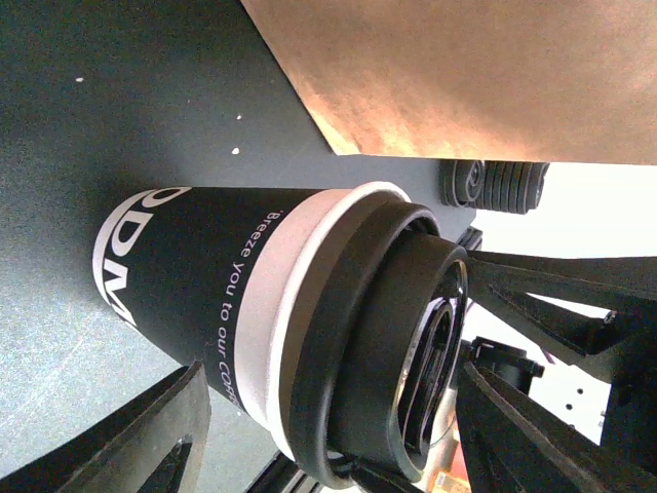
Identify whichever of the brown paper bag at (462, 72) and the black table at (62, 103) lies farther from the camera.
A: the black table
B: the brown paper bag
B
How far into the scene is pixel (150, 478), counting from the camera?
A: 1.7 inches
B: 5.4 inches
C: 9.7 inches
D: 3.0 inches
D
How far away from the viewer does pixel (507, 225) sit?
A: 50.3 inches
B: 28.0 inches
B
Which one is farther, camera-wise: pixel (634, 343) or pixel (404, 223)?
A: pixel (634, 343)
B: pixel (404, 223)
A
Tell me the distance between the camera and pixel (169, 66).
A: 6.8 inches
B: 12.9 inches
A
